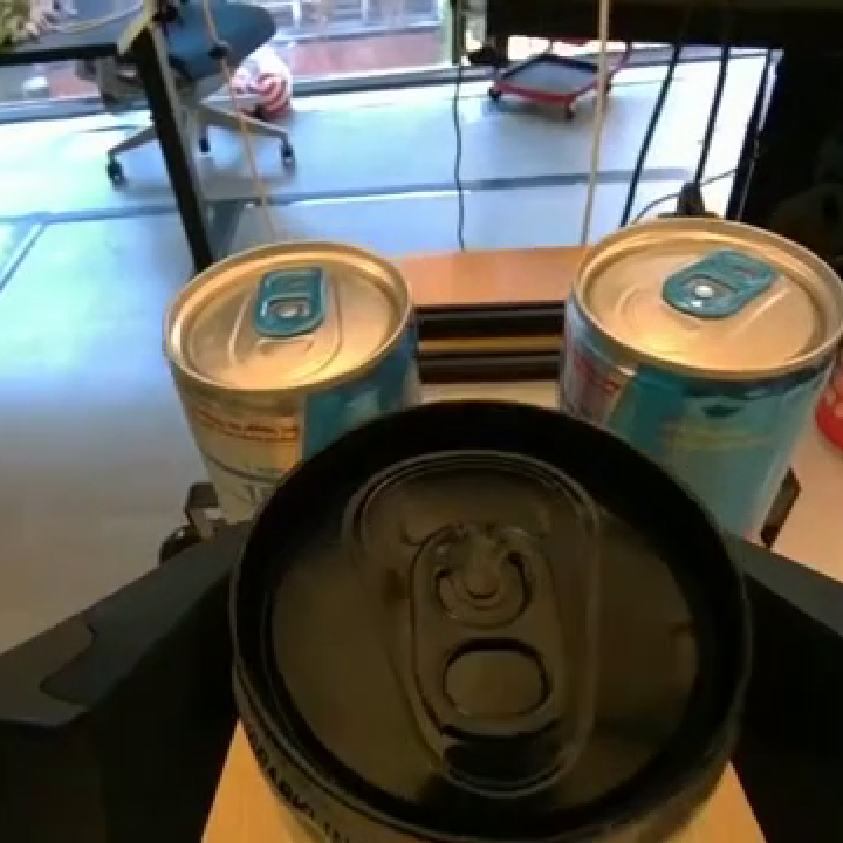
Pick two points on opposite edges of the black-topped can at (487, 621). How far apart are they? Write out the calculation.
Physical span ~ 5.4 cm
Edges: (230, 621), (750, 621)
Apparent span = 750 - 230 = 520 px
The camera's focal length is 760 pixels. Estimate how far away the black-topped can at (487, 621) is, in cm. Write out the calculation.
Distance = focal length * physical span / apparent span = 760 * 5.4 / 520 = 7.9 cm
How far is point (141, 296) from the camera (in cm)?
219.8
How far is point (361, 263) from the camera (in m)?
0.167
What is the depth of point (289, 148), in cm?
278.2
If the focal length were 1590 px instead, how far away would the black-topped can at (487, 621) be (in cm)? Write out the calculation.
Distance = focal length * physical span / apparent span = 1590 * 5.4 / 520 = 16.5 cm
